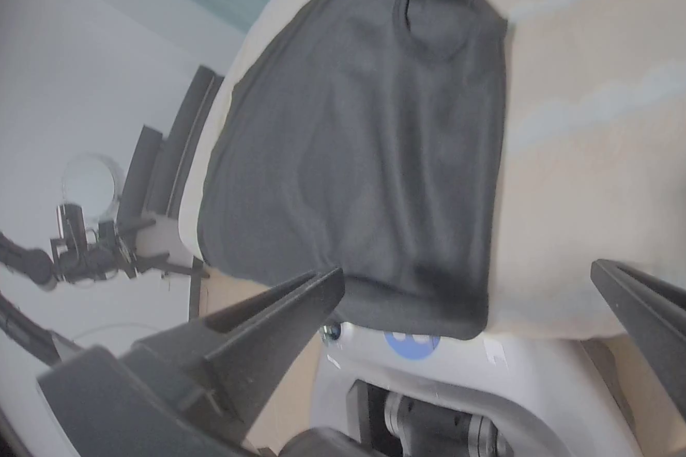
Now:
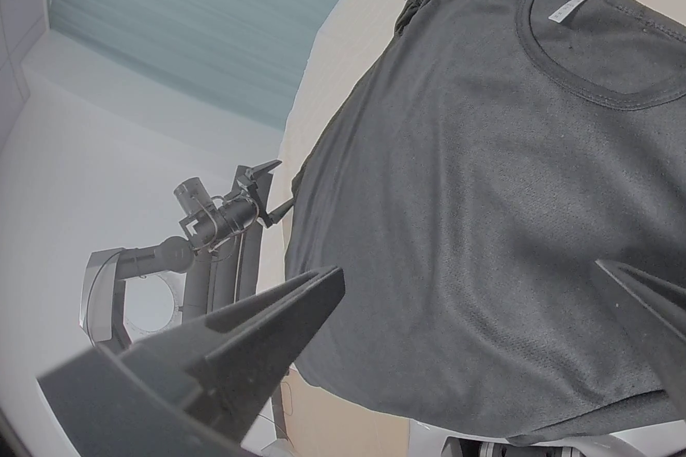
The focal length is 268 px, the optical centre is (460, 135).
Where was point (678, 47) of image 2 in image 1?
[478, 21]
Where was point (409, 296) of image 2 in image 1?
[271, 175]
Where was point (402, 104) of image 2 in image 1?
[319, 31]
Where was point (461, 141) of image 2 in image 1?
[334, 66]
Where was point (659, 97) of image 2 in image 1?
[441, 56]
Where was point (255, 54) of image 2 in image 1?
out of view
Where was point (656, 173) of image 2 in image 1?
[409, 110]
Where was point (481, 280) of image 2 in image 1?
[305, 166]
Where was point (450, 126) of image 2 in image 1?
[334, 54]
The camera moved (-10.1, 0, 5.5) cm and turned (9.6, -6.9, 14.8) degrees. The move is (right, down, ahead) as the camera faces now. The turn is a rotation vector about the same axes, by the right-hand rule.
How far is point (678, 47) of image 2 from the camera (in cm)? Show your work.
In image 1: (478, 21)
Lens distortion: too large to triangulate
Depth ≈ 11.6 cm
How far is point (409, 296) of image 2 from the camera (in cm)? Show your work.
In image 1: (271, 175)
Lens distortion: too large to triangulate
Depth ≈ 18.9 cm
